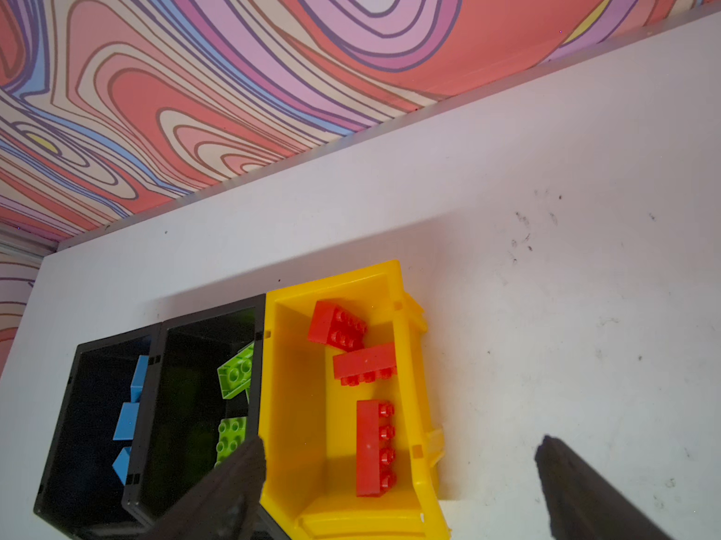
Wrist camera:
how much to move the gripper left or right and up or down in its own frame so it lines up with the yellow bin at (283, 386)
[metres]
Left 0.087 m, down 0.095 m

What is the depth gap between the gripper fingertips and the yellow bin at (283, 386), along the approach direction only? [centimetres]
12.3 cm

